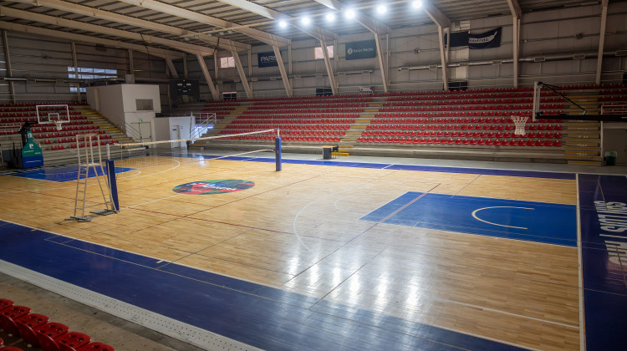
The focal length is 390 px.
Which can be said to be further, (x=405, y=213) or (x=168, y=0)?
(x=168, y=0)

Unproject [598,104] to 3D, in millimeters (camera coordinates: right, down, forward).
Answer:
(13956, -3463, 19328)

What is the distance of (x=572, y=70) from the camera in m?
21.3

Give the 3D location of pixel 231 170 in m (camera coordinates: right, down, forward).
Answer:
(-3.66, -0.20, 17.50)

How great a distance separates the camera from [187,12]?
20.4 metres

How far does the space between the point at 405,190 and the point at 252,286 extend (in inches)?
307

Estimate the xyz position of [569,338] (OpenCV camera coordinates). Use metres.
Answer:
(2.84, 1.80, 4.37)

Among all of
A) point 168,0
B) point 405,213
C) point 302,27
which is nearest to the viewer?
point 405,213

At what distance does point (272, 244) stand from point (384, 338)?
372 cm

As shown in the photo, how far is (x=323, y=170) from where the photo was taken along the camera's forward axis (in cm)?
1731

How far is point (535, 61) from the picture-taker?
21.8m

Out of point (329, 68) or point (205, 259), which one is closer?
point (205, 259)

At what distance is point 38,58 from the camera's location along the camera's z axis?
26391mm

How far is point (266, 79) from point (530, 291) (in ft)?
92.1

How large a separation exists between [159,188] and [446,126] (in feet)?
50.3

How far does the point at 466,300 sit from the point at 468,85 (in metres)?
21.4

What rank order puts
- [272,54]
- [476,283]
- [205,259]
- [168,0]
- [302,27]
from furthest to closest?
[272,54], [302,27], [168,0], [205,259], [476,283]

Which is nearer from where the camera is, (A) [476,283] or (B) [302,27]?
(A) [476,283]

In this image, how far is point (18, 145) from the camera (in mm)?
21438

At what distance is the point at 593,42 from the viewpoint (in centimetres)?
2056

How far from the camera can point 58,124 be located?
19031mm

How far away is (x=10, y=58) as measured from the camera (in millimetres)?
24969

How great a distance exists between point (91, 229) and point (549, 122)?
20.6 meters
